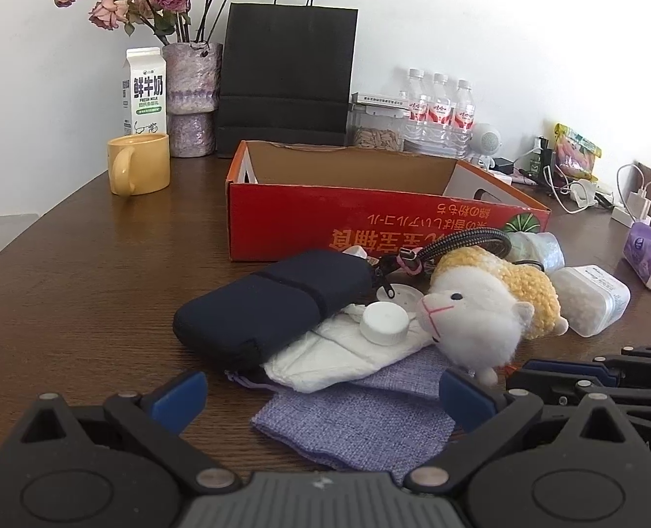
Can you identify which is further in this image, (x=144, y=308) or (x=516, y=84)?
(x=516, y=84)

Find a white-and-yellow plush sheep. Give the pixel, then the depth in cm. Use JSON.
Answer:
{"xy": [487, 312], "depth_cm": 17.3}

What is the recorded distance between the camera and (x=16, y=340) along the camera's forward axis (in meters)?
0.186

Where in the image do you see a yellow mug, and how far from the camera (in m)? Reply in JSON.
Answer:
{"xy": [137, 170], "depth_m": 0.439}

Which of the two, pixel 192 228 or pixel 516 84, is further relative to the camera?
pixel 516 84

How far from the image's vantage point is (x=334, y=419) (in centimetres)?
16.3

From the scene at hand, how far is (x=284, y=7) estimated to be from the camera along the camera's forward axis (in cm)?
57.1

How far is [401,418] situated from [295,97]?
2.064ft

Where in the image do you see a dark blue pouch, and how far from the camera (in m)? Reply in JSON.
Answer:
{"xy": [267, 307], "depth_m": 0.201}

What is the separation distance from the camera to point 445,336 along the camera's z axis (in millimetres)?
180

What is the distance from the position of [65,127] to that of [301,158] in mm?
659

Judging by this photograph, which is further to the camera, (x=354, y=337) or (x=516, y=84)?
(x=516, y=84)

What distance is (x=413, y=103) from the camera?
73.7cm

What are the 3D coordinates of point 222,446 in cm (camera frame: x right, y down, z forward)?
(-4.9, 8.6, 15.3)

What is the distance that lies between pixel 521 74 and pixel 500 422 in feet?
3.198

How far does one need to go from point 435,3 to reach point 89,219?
820 mm

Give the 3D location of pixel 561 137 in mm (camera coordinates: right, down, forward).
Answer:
(645, -355, 809)

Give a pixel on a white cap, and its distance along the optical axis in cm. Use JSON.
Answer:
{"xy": [385, 319], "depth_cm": 20.6}

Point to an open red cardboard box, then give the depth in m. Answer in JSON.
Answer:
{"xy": [375, 229], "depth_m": 0.311}

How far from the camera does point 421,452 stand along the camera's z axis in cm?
14.9

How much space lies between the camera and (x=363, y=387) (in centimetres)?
18.8

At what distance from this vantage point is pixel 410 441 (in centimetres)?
15.5
